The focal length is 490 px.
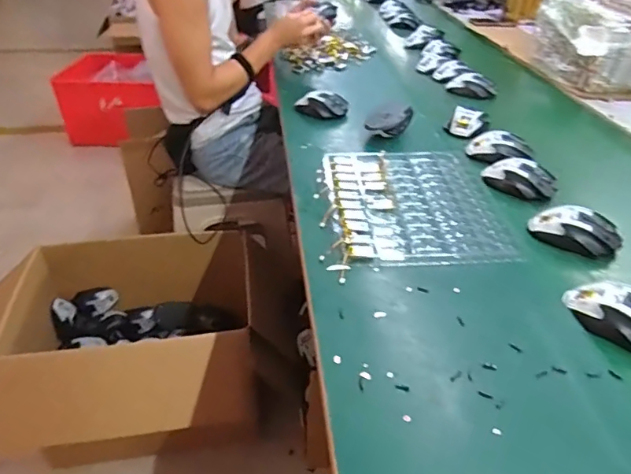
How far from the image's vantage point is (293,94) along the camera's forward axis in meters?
1.166

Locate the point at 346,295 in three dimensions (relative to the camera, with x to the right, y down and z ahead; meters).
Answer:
(0.037, 0.070, 0.590)

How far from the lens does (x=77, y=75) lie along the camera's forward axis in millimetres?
2352

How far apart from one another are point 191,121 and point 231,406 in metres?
0.688

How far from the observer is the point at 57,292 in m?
1.348

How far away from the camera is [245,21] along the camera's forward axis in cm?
258.1

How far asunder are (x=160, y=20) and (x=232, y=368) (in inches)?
29.82

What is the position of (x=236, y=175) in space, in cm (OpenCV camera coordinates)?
(-20.8, -16.3, 130.1)

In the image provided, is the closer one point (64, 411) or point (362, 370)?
point (362, 370)

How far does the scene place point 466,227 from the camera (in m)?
0.700

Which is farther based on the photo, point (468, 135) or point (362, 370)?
point (468, 135)

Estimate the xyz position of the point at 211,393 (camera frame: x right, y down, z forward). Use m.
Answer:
(-0.212, 0.318, 1.007)

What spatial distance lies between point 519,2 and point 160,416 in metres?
1.721

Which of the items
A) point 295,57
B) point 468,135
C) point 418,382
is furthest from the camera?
point 295,57

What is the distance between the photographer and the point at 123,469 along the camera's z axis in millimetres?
1167

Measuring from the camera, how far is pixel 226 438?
1.210m

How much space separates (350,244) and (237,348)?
0.469 m

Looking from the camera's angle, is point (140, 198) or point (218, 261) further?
point (140, 198)

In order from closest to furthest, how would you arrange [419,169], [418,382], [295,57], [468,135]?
[418,382]
[419,169]
[468,135]
[295,57]

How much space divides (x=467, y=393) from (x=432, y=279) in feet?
0.550

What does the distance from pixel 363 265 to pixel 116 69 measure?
226.6cm

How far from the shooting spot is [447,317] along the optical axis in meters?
0.562

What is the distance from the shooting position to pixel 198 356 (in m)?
0.996
